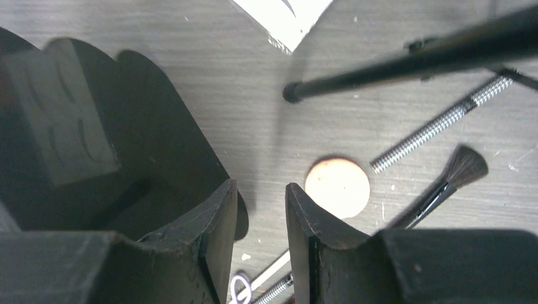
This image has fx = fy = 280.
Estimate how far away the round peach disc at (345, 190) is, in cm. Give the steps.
Physical span ≈ 6.0 cm
Edges: (312, 168), (366, 204)
Span in the image = √((366 - 312)² + (204 - 168)²) = 65 px
Depth = focal length · physical span / span in the image = 280 · 6.0 / 65 = 25.8 cm
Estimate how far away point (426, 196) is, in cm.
25.0
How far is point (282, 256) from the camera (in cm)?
29.4
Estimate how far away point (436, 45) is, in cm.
9.0
